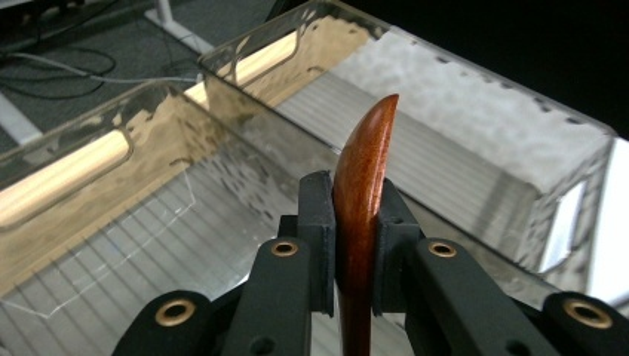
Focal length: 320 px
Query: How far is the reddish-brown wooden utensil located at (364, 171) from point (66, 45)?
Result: 177.6 cm.
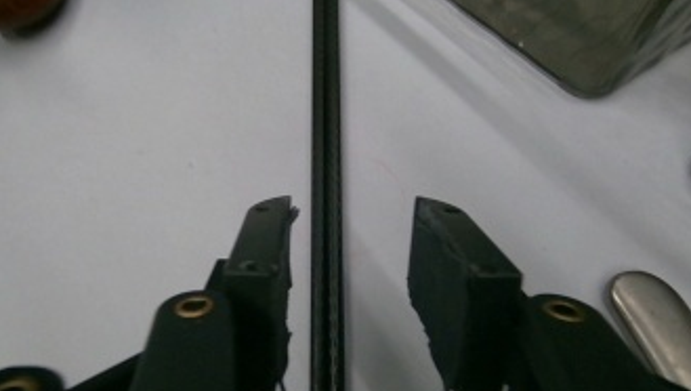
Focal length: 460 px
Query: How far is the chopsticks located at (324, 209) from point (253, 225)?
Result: 6.8 cm.
